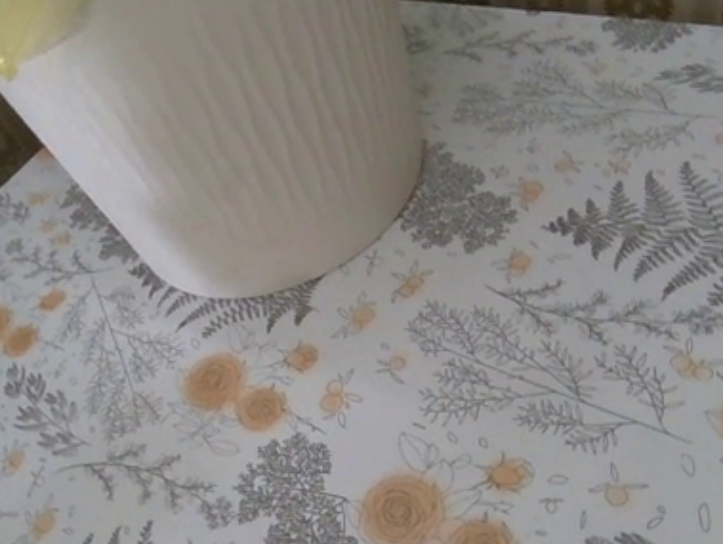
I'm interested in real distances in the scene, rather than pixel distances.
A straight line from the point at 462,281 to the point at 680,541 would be 0.181 m long.
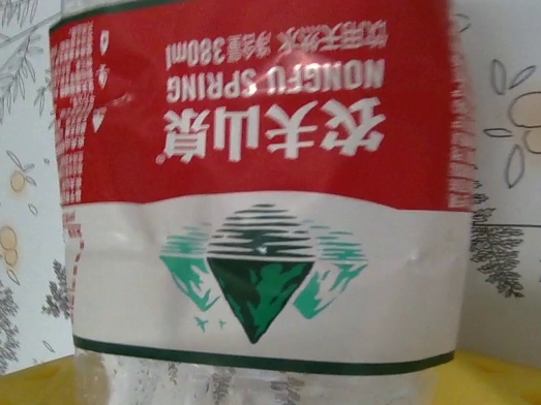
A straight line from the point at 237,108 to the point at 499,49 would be 0.060 m long.
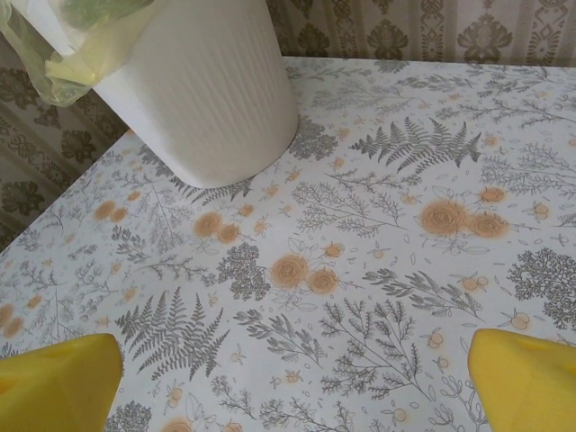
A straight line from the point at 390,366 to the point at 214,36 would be 0.355 m long.
